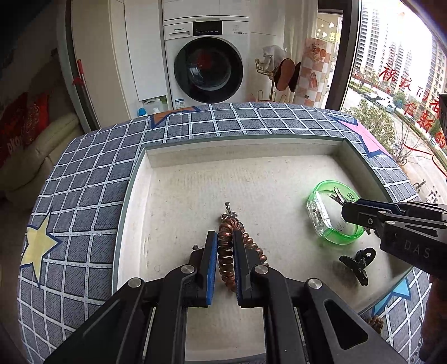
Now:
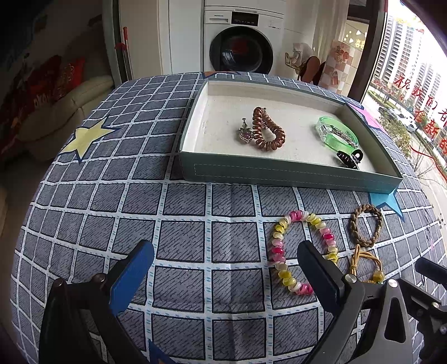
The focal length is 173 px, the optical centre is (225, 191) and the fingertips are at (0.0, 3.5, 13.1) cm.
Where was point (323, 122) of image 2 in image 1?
[317, 196]
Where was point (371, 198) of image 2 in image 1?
[376, 307]
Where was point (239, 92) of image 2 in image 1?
[193, 156]
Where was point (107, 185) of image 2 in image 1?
[71, 334]
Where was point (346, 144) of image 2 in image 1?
[351, 234]
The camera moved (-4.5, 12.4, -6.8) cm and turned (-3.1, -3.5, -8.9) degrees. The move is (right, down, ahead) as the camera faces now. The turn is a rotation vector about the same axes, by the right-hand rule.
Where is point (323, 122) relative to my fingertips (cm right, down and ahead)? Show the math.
Match in image 1: (317, 196)
Lens distortion: too large to triangulate
Depth ≈ 22.1 cm
Right of the camera ≈ 15.1 cm
Down from the camera ≈ -10.6 cm
Offset = (right, down, depth) - fingertips = (15.1, -10.6, 22.1) - (0.0, 3.5, 13.1) = (15.1, -14.1, 9.0) cm
If I closed now, would that point be between the fingertips? no
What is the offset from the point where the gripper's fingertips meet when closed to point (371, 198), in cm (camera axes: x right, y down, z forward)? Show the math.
Match in image 1: (376, 307)
Lens distortion: too large to triangulate
Depth ≈ 16.5 cm
Right of the camera ≈ 19.0 cm
Down from the camera ≈ 0.9 cm
Offset = (right, down, depth) - fingertips = (19.0, 0.9, 16.5) - (0.0, 3.5, 13.1) = (19.0, -2.6, 3.4) cm
If I closed now, would that point be between the fingertips? no
